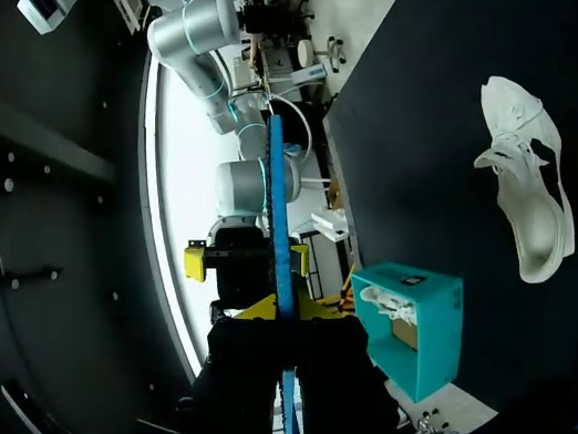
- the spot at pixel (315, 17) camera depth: 2282 mm
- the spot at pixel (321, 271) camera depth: 3297 mm
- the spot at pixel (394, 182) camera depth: 610 mm
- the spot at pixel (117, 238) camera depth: 2580 mm
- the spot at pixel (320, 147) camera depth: 3393 mm
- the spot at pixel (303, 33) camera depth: 2722 mm
